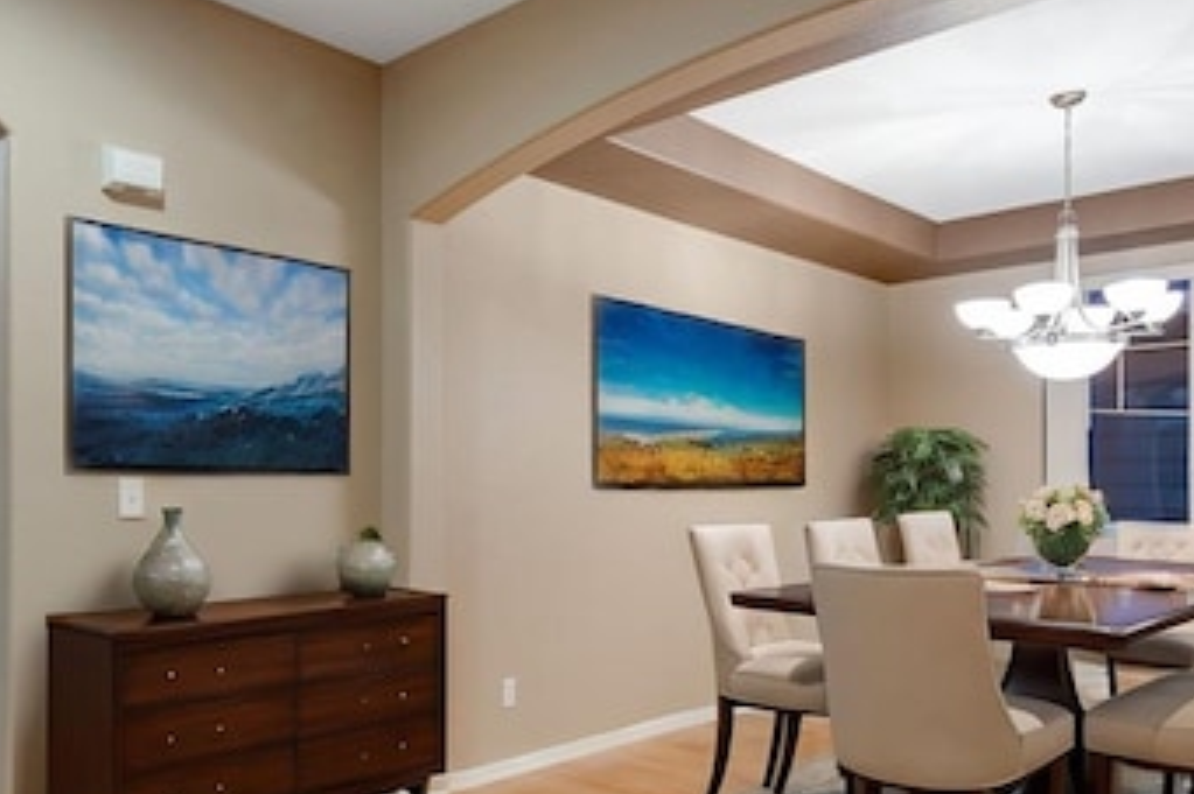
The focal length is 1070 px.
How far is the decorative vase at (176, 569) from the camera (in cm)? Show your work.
Endpoints: (171, 506), (171, 619)
Physical size: about 31.4 cm
Size in the image = 619 - 506 = 113 px
Distance from the camera = focal length * physical size / size in the image = 1070 * 31.4 / 113 = 297.3 cm
